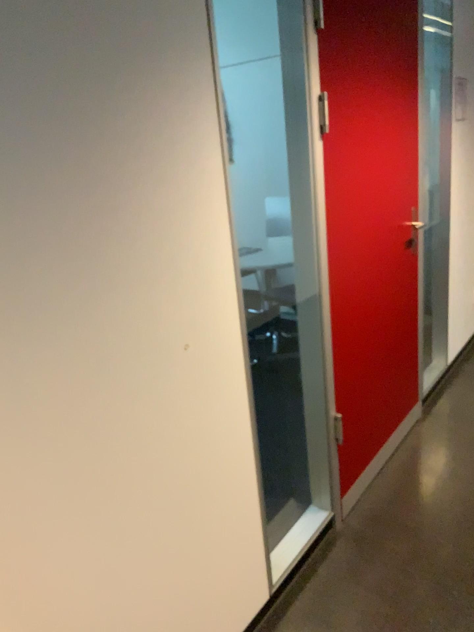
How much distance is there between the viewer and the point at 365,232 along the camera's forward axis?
2.10 meters

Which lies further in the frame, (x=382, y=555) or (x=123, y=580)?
(x=382, y=555)

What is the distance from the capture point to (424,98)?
107 inches

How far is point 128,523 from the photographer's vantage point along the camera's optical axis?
1.19m

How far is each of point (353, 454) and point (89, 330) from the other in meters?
1.54

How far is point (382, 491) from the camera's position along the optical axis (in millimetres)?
2307

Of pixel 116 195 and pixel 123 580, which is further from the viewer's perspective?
pixel 123 580

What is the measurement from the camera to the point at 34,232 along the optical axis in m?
0.93

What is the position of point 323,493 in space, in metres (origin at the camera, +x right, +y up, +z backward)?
(0.35, -0.73, -2.10)

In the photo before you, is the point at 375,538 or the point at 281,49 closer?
the point at 281,49

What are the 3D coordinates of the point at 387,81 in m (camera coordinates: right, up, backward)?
(0.61, 0.91, -2.13)

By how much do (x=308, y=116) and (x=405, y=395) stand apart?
1.64 meters

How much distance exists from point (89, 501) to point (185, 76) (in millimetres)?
949

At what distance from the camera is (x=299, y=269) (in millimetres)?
1799

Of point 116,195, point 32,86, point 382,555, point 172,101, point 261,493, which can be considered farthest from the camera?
point 261,493

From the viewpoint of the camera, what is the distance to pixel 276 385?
3.43 meters

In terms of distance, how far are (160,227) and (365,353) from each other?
4.29ft

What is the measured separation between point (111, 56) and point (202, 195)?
37 cm

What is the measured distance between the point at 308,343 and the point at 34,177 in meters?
1.19

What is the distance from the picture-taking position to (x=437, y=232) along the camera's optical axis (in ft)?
9.93

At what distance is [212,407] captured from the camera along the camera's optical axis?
1.40 m

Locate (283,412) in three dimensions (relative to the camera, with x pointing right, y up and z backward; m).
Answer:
(0.28, -0.61, -3.11)

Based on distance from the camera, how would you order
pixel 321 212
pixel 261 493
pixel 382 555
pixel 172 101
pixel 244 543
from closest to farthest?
pixel 172 101, pixel 244 543, pixel 321 212, pixel 382 555, pixel 261 493
